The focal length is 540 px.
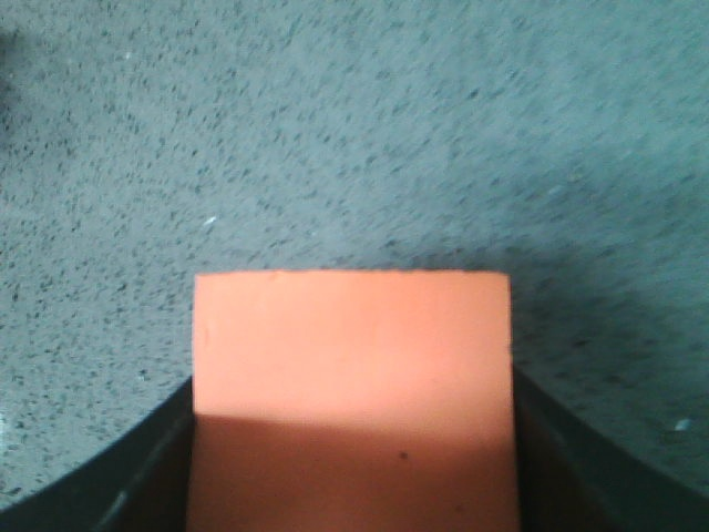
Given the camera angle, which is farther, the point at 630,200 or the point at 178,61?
the point at 178,61

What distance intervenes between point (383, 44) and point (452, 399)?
176 mm

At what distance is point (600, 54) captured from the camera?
0.206 metres

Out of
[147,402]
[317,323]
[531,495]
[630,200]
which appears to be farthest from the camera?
[147,402]

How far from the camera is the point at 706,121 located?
7.56 inches

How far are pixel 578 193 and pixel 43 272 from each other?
0.721 ft

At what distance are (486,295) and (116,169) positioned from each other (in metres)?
0.201

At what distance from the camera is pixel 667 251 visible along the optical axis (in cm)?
18.5

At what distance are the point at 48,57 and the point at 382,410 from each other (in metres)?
0.262

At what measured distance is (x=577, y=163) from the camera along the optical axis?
7.80 inches

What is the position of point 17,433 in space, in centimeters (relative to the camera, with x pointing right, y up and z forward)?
(-13.5, -7.3, 22.2)

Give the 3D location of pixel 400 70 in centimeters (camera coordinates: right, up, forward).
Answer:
(2.0, 7.4, 22.3)

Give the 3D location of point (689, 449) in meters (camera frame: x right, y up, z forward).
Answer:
(0.104, -0.060, 0.169)

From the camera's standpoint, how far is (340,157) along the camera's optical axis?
220 mm

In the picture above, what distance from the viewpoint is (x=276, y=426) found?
8.9 centimetres

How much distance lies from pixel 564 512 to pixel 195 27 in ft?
0.818

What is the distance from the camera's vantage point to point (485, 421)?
0.285ft

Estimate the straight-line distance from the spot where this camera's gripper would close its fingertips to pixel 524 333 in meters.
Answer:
0.092

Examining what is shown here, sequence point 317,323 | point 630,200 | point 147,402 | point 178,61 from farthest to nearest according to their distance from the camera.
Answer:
point 178,61 > point 147,402 > point 630,200 > point 317,323

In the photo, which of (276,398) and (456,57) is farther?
(456,57)

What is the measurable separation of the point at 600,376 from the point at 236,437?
13.6cm

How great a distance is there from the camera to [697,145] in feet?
0.625

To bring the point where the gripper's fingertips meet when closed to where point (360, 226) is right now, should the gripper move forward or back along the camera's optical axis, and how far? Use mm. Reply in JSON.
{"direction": "forward", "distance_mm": 94}

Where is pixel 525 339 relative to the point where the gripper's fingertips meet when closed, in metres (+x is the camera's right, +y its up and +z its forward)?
(0.057, 0.002, 0.071)

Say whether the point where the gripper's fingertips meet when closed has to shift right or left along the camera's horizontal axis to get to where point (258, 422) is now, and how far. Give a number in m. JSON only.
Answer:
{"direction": "left", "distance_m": 0.018}

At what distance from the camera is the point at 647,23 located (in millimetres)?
205

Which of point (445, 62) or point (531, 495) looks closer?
point (531, 495)
